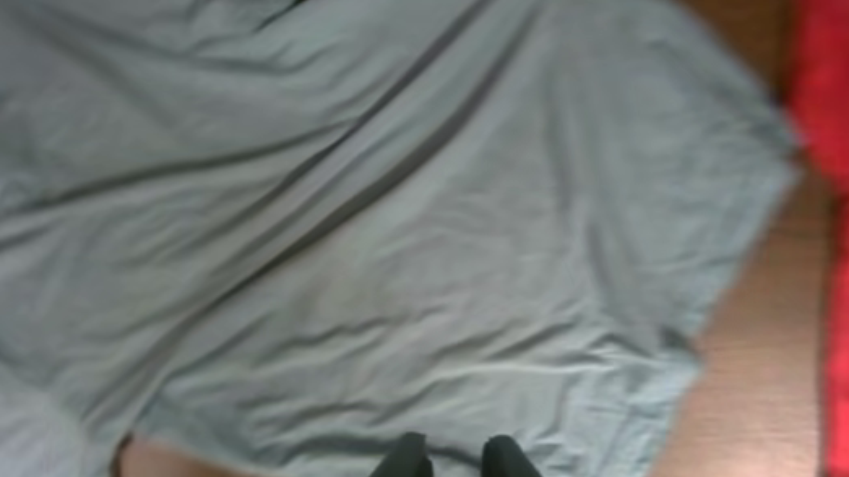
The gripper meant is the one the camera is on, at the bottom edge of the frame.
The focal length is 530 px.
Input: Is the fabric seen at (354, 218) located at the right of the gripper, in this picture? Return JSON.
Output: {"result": false}
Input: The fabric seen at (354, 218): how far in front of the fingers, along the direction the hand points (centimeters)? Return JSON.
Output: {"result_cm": 30.3}
